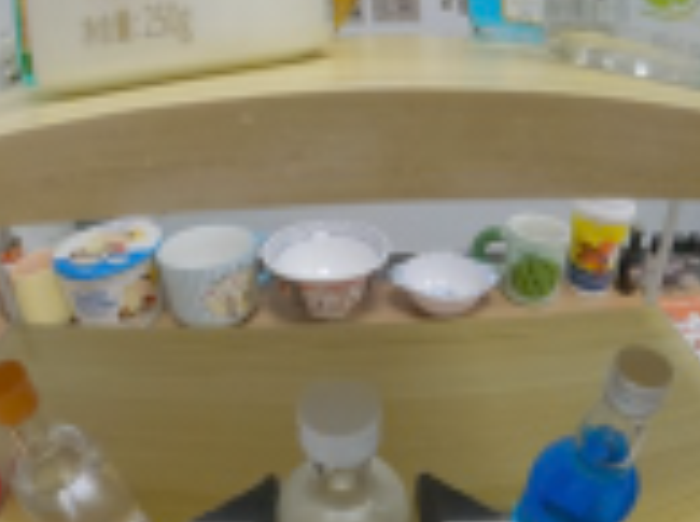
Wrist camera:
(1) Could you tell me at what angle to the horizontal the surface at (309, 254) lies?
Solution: 31 deg
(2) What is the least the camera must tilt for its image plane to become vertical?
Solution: 28 deg
